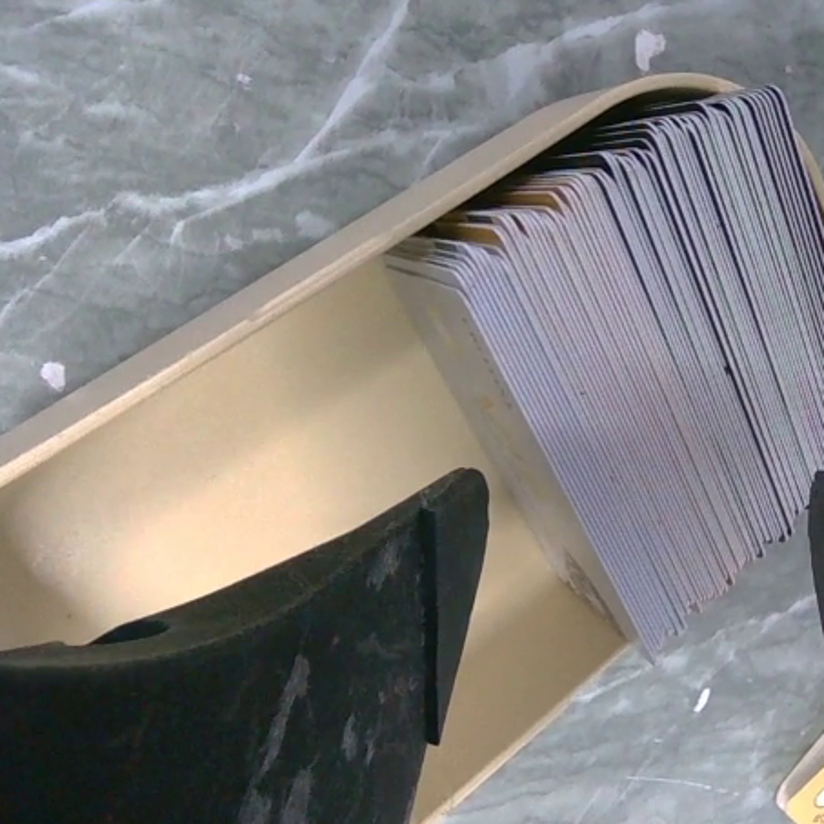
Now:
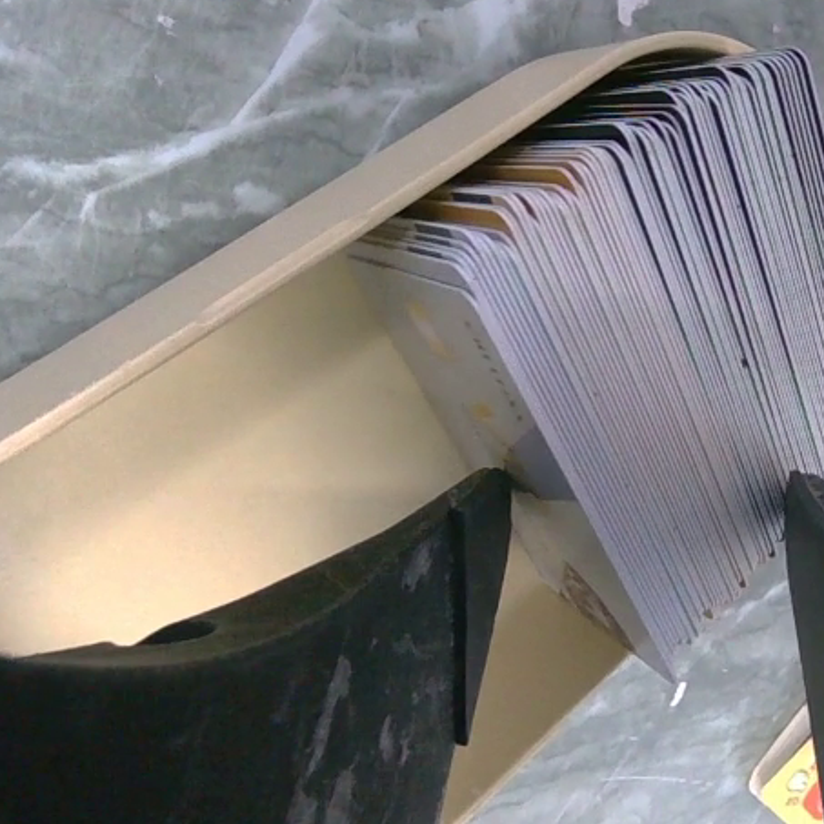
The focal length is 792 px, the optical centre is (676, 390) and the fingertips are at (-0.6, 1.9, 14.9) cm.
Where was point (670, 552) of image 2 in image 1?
[655, 546]
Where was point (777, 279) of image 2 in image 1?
[755, 284]
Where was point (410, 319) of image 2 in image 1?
[431, 321]
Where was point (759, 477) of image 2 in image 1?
[742, 476]
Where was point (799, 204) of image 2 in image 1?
[777, 218]
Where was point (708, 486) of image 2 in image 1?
[691, 484]
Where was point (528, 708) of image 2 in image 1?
[536, 693]
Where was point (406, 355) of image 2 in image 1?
[433, 355]
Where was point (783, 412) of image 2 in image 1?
[766, 416]
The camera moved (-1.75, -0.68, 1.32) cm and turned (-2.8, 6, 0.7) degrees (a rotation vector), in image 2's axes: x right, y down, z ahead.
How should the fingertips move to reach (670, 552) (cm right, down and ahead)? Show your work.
Same point in image 1: (655, 546)
Lens distortion: small
With the camera's turn undone = (655, 546) rotated by (2.8, -6, -0.7) degrees = (574, 508)
Parallax in x = 574 - 670 = -96 px
Pixels from centre = 574 - 676 = -102 px
Depth = (focal length * move right - pixels from centre * move ahead) / parallax = (792 * (-1.75) - (-102) * 1.32) / (-96) = (-1386 - (-134.64)) / (-96) = -1251.36 / (-96) = 13.0 cm
Right of the camera = (x - centre x) * depth / focal length = (670 - 676) * 13.0 / 792 = -0.1 cm
Down from the camera = (y - centre y) * depth / focal length = (552 - 390) * 13.0 / 792 = 2.7 cm
From the fingertips = (right, down, depth) - fingertips = (-0.1, 2.7, 13.0) - (-0.6, 1.9, 14.9) = (0.5, 0.8, -1.9) cm
Would the fingertips close on that exact spot? yes
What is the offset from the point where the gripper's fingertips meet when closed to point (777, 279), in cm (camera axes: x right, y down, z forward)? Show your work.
Same point in image 1: (755, 284)
Lens distortion: small
With the camera's turn undone = (755, 284) rotated by (2.8, -6, -0.7) degrees = (671, 244)
Parallax in x = 671 - 777 = -106 px
Pixels from centre = 671 - 676 = -5 px
Depth = (focal length * move right - pixels from centre * move ahead) / parallax = (792 * (-1.75) - (-5) * 1.32) / (-106) = (-1386 - (-6.6)) / (-106) = -1379.4 / (-106) = 13.0 cm
Right of the camera = (x - centre x) * depth / focal length = (777 - 676) * 13.0 / 792 = 1.7 cm
Down from the camera = (y - centre y) * depth / focal length = (279 - 390) * 13.0 / 792 = -1.8 cm
From the fingertips = (right, down, depth) - fingertips = (1.7, -1.8, 13.0) - (-0.6, 1.9, 14.9) = (2.3, -3.7, -1.9) cm
Would the fingertips close on that exact spot? no
